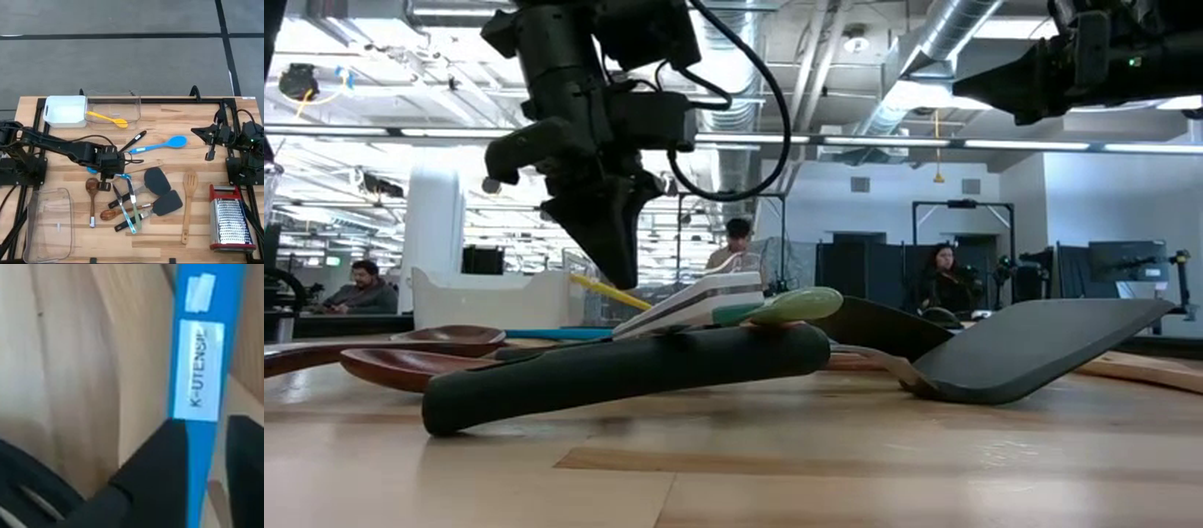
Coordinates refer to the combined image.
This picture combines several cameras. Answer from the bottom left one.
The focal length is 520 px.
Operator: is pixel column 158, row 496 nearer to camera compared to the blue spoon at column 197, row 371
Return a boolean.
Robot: true
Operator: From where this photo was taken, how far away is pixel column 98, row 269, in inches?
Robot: It's about 6.1 inches away.
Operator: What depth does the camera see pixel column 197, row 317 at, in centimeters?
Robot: Depth: 13.7 centimeters.
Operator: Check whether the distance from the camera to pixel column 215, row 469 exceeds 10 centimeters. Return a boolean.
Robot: true
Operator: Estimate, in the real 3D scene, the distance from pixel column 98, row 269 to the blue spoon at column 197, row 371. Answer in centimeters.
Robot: Roughly 4.4 centimeters in a straight line.
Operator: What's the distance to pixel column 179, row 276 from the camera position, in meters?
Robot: Around 0.138 meters.
